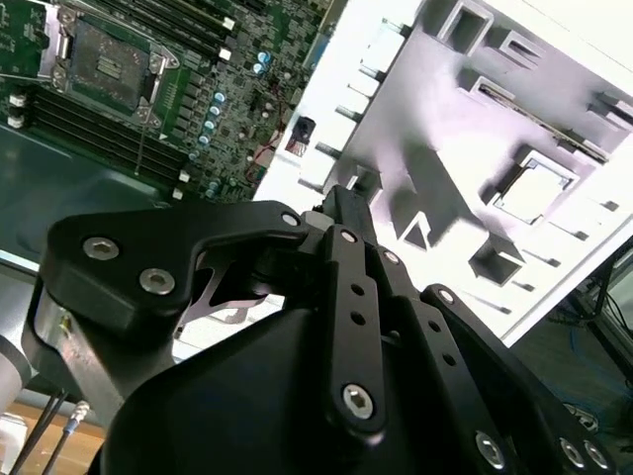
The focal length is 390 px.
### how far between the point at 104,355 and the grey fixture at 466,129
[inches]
13.8 inches or so.

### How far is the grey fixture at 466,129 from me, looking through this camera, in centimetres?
Estimated at 35.1 centimetres.

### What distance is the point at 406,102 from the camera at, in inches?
It's about 13.4 inches away.

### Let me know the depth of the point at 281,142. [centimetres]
It's roughly 19.6 centimetres from the lens.

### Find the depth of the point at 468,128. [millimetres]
Close to 351 millimetres.

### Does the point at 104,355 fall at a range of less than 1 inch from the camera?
No

